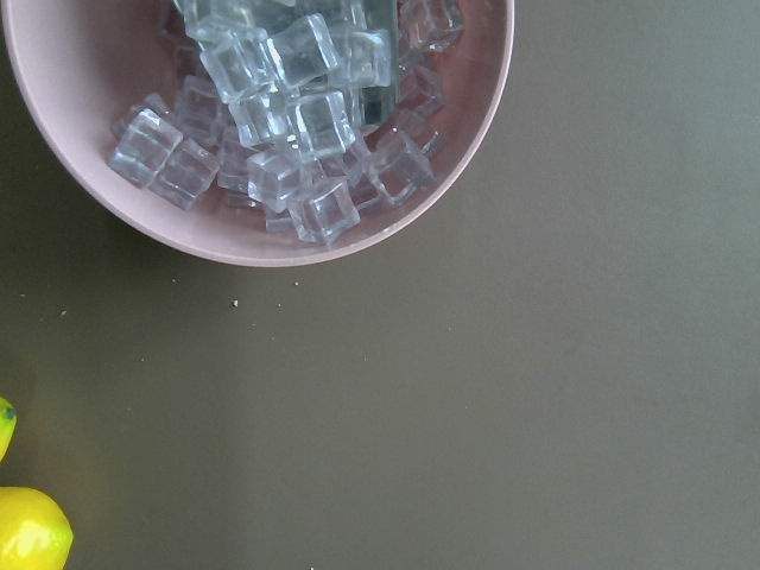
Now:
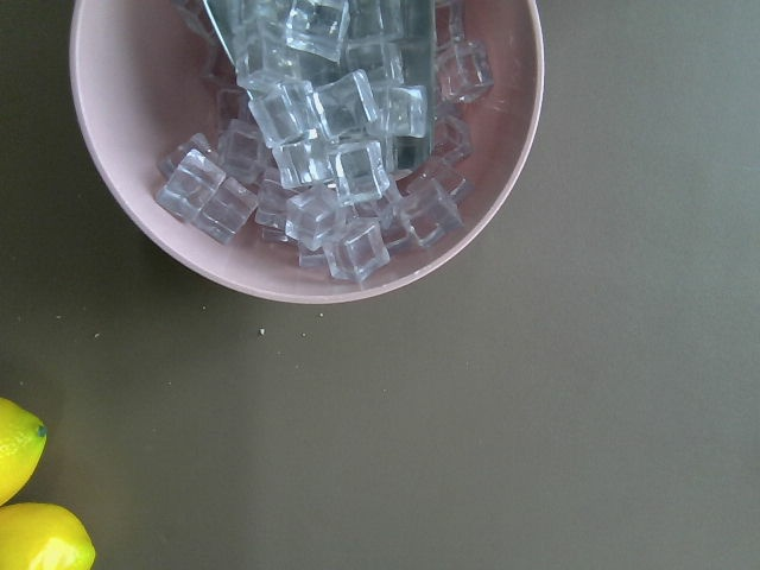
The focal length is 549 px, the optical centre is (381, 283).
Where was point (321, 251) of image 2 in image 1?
[287, 213]
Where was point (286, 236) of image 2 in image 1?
[252, 200]
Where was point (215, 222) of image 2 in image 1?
[175, 187]
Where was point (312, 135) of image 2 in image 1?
[272, 89]
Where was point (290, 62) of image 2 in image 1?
[243, 10]
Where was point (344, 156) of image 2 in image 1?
[304, 107]
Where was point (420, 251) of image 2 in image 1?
[392, 209]
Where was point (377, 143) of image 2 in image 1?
[339, 93]
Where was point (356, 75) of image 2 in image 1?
[312, 18]
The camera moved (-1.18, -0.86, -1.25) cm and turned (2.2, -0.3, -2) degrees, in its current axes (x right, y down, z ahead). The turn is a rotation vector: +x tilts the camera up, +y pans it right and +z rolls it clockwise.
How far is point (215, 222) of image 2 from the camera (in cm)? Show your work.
Same point in image 1: (175, 187)
Lens distortion: small
With the camera's turn undone = (175, 187) rotated by (-2.2, 0.3, 2) degrees = (183, 202)
Parallax in x = 183 - 215 = -32 px
Pixels from centre = 183 - 381 = -198 px
Depth = (focal length * move right - pixels from centre * move ahead) / parallax = (549 * (-1.18) - (-198) * (-1.25)) / (-32) = (-647.82 - 247.5) / (-32) = -895.32 / (-32) = 28.0 cm
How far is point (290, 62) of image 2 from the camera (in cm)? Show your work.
Same point in image 1: (243, 10)
Lens distortion: small
With the camera's turn undone = (243, 10) rotated by (-2.2, 0.3, 2) degrees = (258, 32)
Parallax in x = 258 - 290 = -32 px
Pixels from centre = 258 - 381 = -123 px
Depth = (focal length * move right - pixels from centre * move ahead) / parallax = (549 * (-1.18) - (-123) * (-1.25)) / (-32) = (-647.82 - 153.75) / (-32) = -801.57 / (-32) = 25.0 cm
